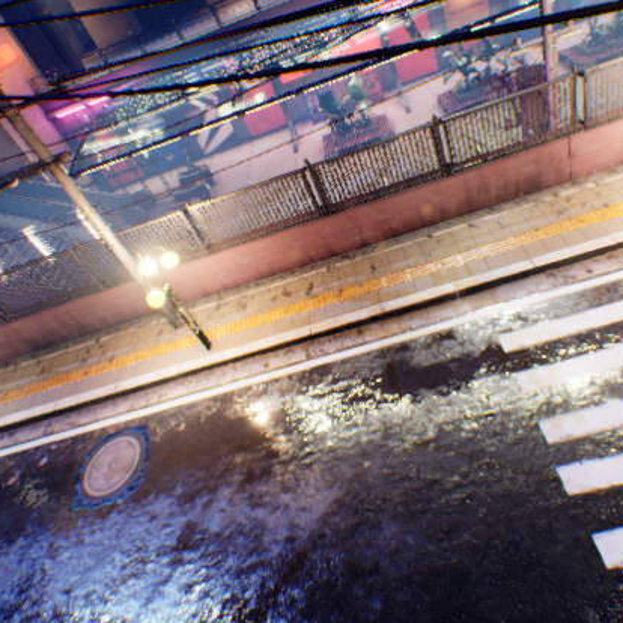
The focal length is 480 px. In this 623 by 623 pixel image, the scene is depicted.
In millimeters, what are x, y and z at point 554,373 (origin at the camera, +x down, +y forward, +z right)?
(863, 7020, 3544)

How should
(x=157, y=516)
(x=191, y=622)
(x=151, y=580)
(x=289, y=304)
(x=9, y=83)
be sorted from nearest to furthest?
(x=191, y=622) < (x=151, y=580) < (x=157, y=516) < (x=289, y=304) < (x=9, y=83)

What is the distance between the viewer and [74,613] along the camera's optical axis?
7409 millimetres

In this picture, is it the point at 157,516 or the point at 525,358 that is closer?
the point at 525,358

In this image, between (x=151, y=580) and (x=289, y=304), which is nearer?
(x=151, y=580)

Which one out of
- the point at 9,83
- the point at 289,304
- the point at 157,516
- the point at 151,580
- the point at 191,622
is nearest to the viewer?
the point at 191,622

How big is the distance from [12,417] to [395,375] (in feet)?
26.2

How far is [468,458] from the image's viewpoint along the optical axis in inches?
264

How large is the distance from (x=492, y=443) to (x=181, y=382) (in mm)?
5822

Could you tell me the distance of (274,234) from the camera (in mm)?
9723

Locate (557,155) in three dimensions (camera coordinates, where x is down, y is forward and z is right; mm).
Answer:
(-3031, 8790, 4763)

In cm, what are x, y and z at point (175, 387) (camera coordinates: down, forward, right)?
(139, 969, -260)

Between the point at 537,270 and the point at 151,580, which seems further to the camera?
the point at 537,270

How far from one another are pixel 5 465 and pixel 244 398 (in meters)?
5.00

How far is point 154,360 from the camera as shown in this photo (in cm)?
1016

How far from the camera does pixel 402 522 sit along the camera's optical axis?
6512 mm

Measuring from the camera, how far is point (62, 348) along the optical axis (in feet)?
38.2

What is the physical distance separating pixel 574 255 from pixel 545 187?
199cm

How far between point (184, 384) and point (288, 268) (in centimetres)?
313

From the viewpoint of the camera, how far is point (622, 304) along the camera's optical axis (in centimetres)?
733

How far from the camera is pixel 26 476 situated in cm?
956

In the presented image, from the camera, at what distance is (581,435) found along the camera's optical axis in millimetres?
6353

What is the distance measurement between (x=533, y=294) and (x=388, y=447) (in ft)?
11.7
